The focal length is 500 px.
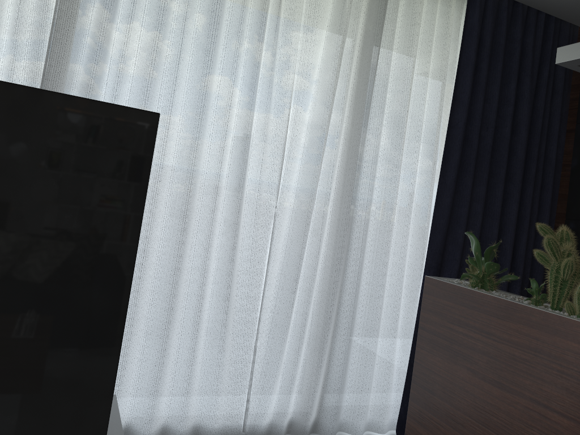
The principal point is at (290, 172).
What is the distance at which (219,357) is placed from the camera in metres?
2.32

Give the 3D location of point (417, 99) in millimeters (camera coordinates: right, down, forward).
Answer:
(716, -414, 2817)

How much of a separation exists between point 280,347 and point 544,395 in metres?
1.31

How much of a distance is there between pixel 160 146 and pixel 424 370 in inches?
56.0

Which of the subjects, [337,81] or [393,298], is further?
[393,298]

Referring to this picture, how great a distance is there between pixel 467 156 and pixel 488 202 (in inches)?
12.7

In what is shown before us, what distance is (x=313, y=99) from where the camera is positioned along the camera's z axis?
258cm

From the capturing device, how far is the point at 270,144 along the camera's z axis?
8.07 feet

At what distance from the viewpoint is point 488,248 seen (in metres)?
1.75

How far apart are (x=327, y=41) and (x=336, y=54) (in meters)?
0.12

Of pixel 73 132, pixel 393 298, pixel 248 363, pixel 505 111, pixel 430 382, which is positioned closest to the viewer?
pixel 73 132

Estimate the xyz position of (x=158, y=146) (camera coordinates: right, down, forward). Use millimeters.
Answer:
(-585, -118, 2234)

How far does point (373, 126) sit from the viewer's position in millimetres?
2697

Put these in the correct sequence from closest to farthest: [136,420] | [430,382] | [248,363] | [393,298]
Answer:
[430,382] < [136,420] < [248,363] < [393,298]

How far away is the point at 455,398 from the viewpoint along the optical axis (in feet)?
5.53

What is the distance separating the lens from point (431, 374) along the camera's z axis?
5.93 feet

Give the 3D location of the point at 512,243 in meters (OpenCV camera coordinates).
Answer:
(1.31, 0.42, 2.95)

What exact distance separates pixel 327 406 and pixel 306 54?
71.0 inches

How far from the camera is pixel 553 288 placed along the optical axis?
1.48m

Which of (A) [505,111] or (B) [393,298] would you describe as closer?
(B) [393,298]

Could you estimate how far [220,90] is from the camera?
2.38 m

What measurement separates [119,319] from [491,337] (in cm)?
120
